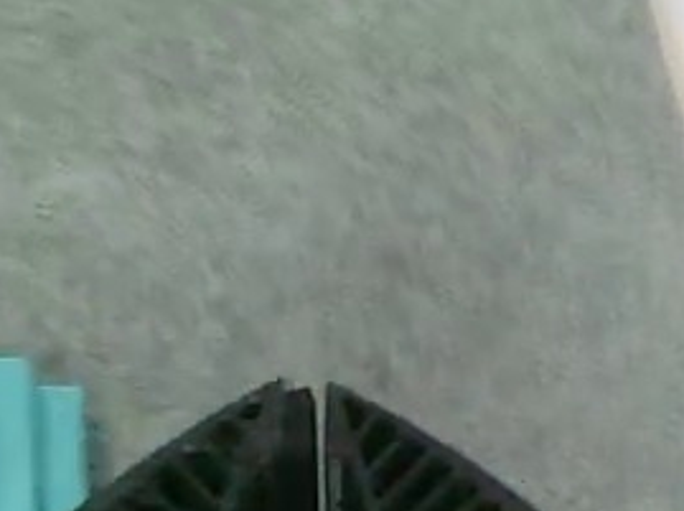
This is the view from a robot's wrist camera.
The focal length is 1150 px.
the spot at pixel column 466, row 400 or the spot at pixel column 34, row 352 nearer to camera
Answer: The spot at pixel column 34, row 352
How much depth separates the spot at pixel column 11, row 143 from the spot at pixel column 489, row 52?
Answer: 10.2cm
How far apart, point to point, are the spot at pixel column 11, row 143 and the spot at pixel column 3, row 456?
Answer: 10.2cm
